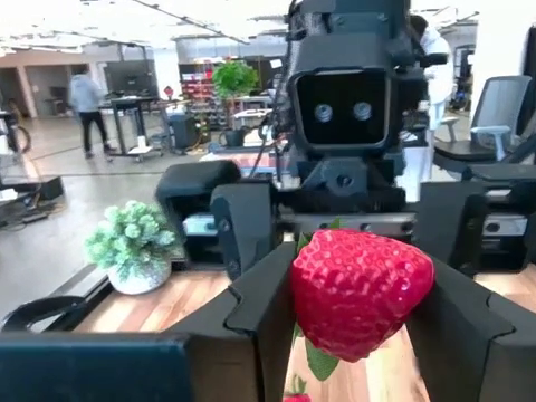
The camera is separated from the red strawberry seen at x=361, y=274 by 3 inches.
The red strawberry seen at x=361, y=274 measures 1 inch across.
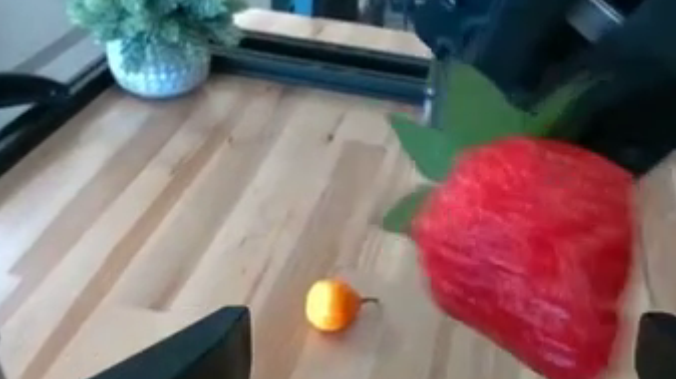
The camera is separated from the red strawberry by 3 inches.
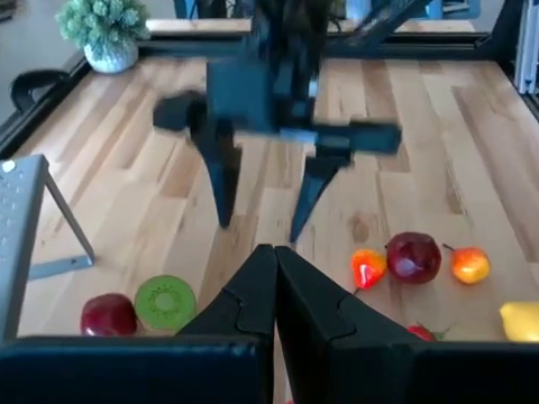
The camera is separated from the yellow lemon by 11 inches.
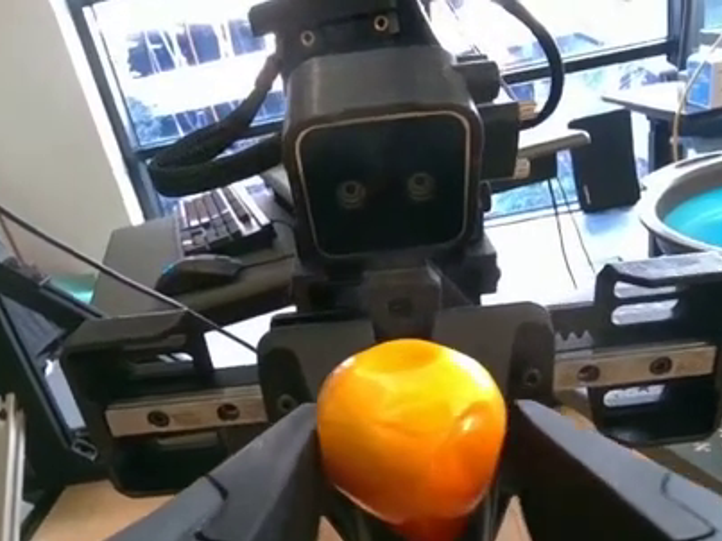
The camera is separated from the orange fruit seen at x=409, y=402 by 4 inches.
